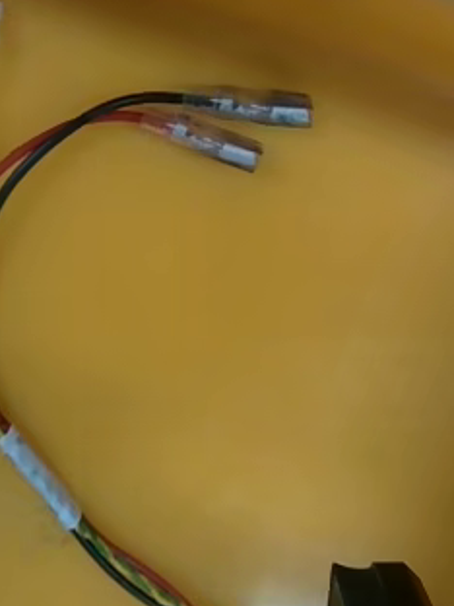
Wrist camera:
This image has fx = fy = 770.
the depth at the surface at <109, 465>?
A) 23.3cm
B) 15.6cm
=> B
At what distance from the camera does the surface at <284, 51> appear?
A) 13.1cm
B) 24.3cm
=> A
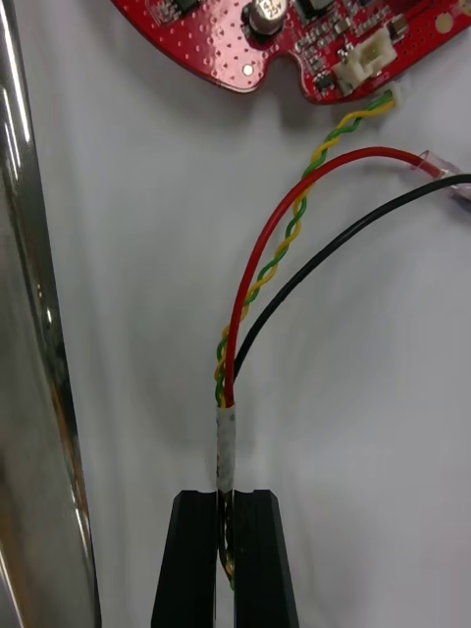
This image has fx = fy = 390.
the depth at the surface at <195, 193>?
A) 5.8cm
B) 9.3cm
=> B
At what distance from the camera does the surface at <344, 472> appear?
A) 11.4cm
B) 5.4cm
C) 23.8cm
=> A
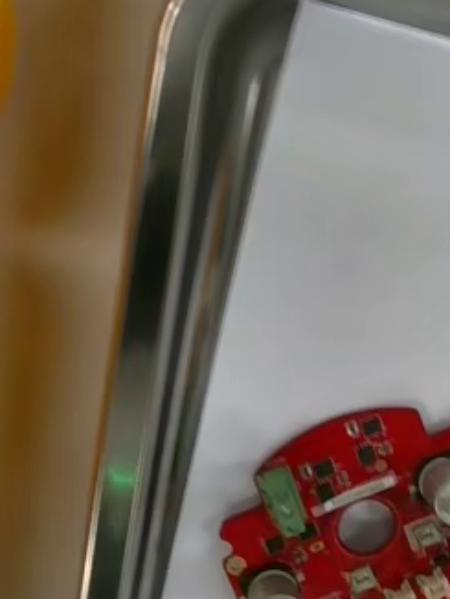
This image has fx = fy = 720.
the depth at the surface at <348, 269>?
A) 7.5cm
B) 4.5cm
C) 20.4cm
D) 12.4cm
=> C
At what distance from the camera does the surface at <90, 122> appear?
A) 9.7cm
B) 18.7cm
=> B
